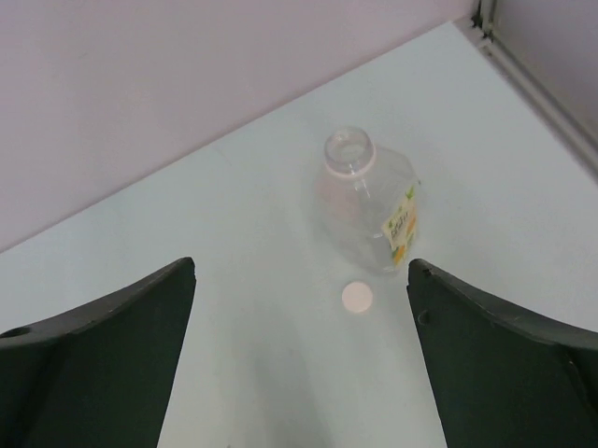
(1) Would carrying the large bottle to the white cap at x=357, y=297 move it farther from the camera or closer to the camera?
A: farther
B: closer
Solution: A
(2) If the goal is to move the gripper toward the white cap at x=357, y=297, is the correct sideways direction left or right?
A: right
B: left
Solution: A
(3) As seen in the picture, which way should the gripper move horizontally to make room between itself and the large bottle?
A: right
B: left
Solution: B
(4) which way does the large bottle move in the image to get to the white cap at x=357, y=297, up or down?
A: down
B: up
Solution: A
